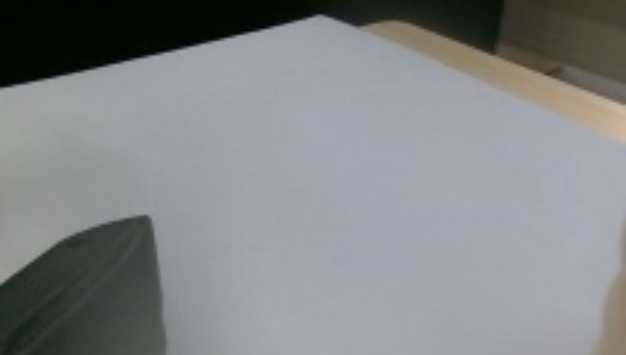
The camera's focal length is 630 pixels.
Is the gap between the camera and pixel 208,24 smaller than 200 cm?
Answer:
yes
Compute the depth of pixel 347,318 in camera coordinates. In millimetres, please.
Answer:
289 mm
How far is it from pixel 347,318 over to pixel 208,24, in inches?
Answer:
28.4 in
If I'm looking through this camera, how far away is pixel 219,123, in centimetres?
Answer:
47.1 cm
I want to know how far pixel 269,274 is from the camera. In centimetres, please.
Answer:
32.0 cm
